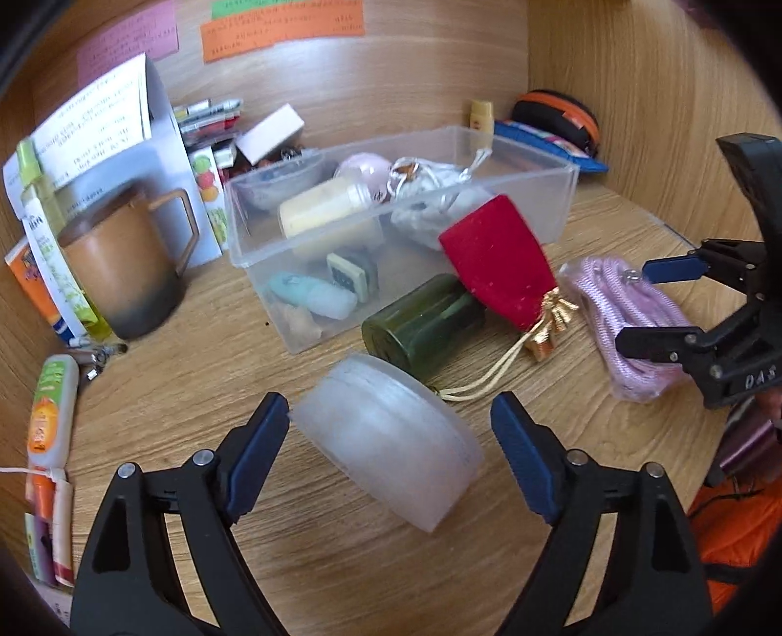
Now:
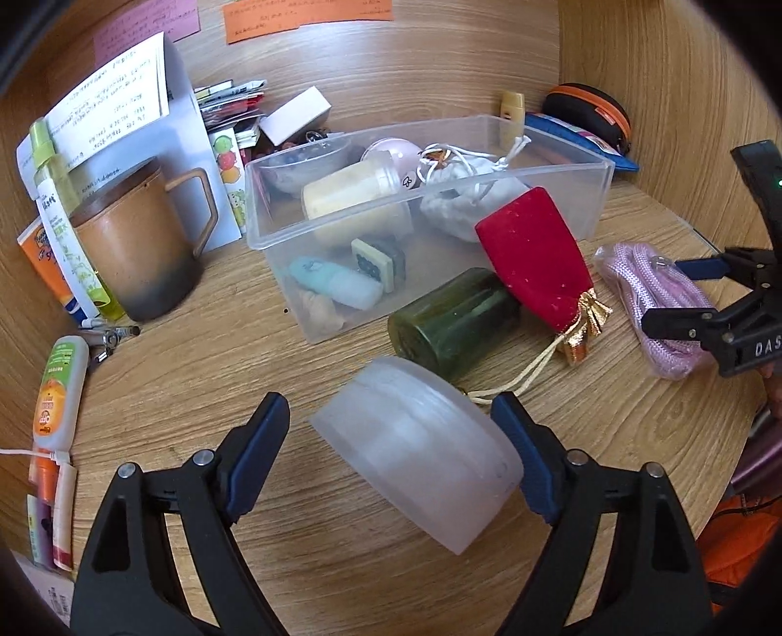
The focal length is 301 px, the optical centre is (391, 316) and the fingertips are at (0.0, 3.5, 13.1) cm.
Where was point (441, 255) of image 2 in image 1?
[412, 263]
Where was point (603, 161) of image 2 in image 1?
[567, 166]
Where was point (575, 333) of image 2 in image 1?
[540, 330]
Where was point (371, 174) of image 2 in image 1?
[343, 191]
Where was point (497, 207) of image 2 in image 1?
[462, 216]
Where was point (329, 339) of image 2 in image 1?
[309, 349]
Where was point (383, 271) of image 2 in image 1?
[356, 282]
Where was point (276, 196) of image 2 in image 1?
[253, 213]
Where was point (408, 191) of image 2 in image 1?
[379, 205]
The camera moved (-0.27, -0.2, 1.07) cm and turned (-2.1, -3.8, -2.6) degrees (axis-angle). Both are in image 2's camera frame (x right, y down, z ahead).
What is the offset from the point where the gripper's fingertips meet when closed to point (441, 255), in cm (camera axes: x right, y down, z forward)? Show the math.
Match in image 1: (412, 263)
Lens distortion: small
Corrected for the turn = (412, 263) rotated by (2.1, 3.8, 2.6) degrees = (435, 253)
Disparity in x = 435 − 441 = -6 px, too small to triangulate
Depth ≈ 16.1 cm
Right of the camera = (x − centre x) × depth ÷ focal length = (441 − 391) × 16.1 ÷ 301 = 2.7 cm
Down from the camera = (y − centre y) × depth ÷ focal length = (255 − 316) × 16.1 ÷ 301 = -3.3 cm
From the fingertips = (right, down, depth) − fingertips = (2.7, -3.3, 16.1) − (0.0, 3.5, 13.1) = (2.7, -6.8, 3.0) cm
Between the fingers? no
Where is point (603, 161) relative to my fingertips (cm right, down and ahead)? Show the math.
Match in image 1: (567, 166)
Lens distortion: too large to triangulate
Depth ≈ 16.7 cm
Right of the camera ≈ 16.5 cm
Down from the camera ≈ -12.1 cm
From the fingertips = (right, down, depth) − fingertips = (16.5, -12.1, 16.7) − (0.0, 3.5, 13.1) = (16.5, -15.6, 3.6) cm
Between the fingers? no
